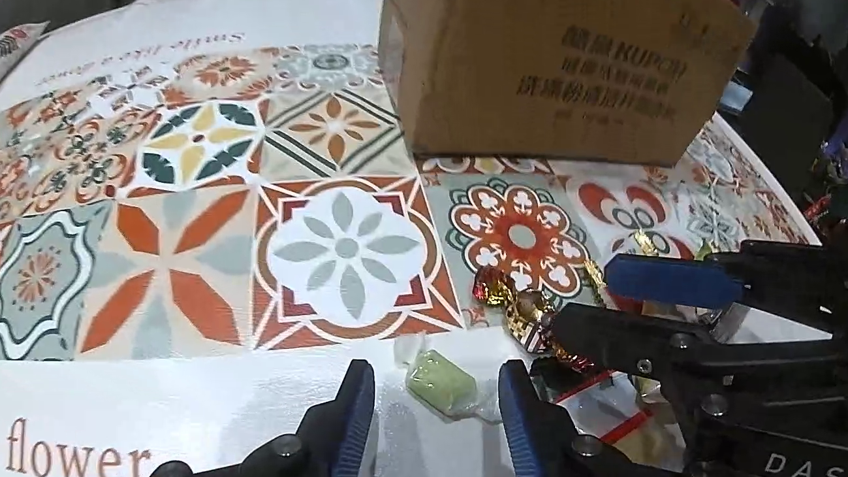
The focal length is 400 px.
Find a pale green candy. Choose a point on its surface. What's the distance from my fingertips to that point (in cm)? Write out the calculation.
Where the fingertips would meet: at (435, 374), depth ≈ 13.1 cm
Pale green candy: at (435, 380), depth ≈ 15.2 cm
Forward = object depth − fingertip depth = 15.2 − 13.1 = 2.1 cm
Right of the fingertips ≈ 0.0 cm
Down from the fingertips ≈ 0.8 cm
Total distance = √(forward² + right² + down²) = √(2.1² + 0.0² + 0.8²) = 2.2 cm
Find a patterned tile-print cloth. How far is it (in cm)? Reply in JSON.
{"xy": [210, 204], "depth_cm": 18.7}
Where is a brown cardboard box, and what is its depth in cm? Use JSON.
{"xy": [529, 32], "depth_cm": 17.2}
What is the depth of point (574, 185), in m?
0.25
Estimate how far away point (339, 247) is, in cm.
18.6
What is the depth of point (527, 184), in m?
0.24
